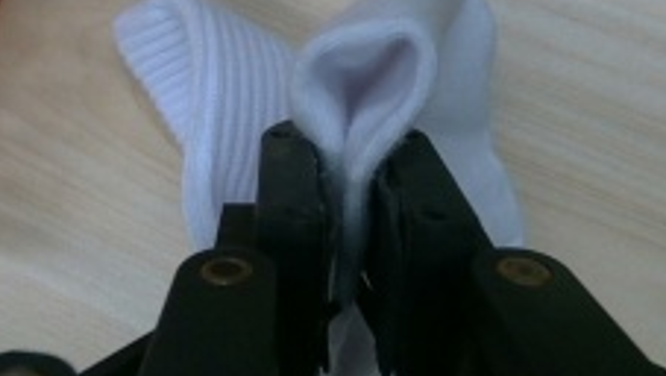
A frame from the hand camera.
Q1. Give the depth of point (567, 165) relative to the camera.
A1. 16.8 centimetres

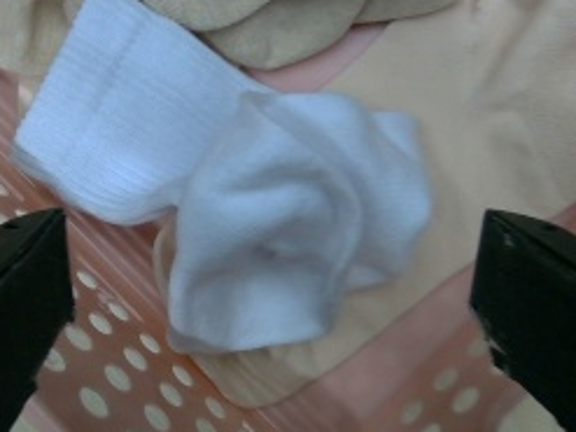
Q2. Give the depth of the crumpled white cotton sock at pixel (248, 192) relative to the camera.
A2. 12.7 centimetres

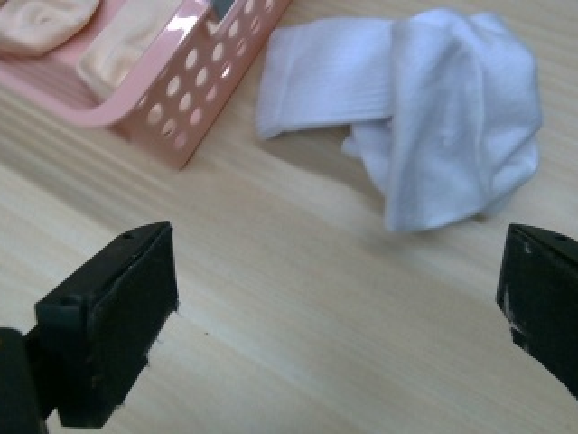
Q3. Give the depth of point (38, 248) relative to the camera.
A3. 22.7 centimetres

